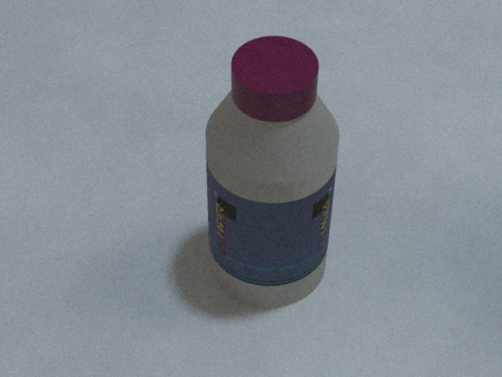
- Please identify which of the spot at (451, 30) and the spot at (1, 341) is nearest the camera. Tell me briefly.
- Going with the spot at (1, 341).
- Estimate the distance from the camera to the bottle at (271, 175). Tell me briefly.
- Around 358 millimetres.
- Give the depth of the spot at (268, 203) relative to the camera. Tell me briefly.
- Depth: 368 millimetres.
- depth of the spot at (244, 230)
Tell me briefly.
- Looks like 382 millimetres.
